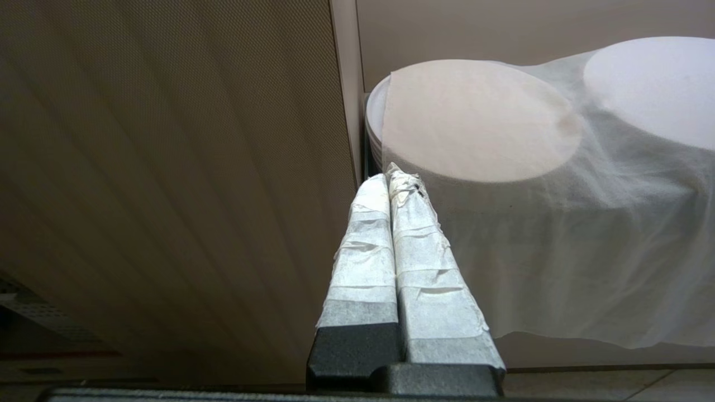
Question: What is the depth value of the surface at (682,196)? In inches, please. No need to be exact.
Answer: The surface at (682,196) is at a depth of 13 inches.

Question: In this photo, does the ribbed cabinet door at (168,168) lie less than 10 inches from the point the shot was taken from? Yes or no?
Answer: No

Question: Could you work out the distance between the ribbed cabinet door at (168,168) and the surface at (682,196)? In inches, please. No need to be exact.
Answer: The distance from the ribbed cabinet door at (168,168) to the surface at (682,196) is 22 inches.

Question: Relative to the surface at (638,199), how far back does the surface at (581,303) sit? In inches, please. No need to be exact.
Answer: In this image, the surface at (581,303) is behind the surface at (638,199) by roughly 4 inches.

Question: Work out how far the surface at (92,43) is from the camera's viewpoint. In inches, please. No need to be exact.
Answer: Along the camera's viewing axis, the surface at (92,43) is 13 inches out.

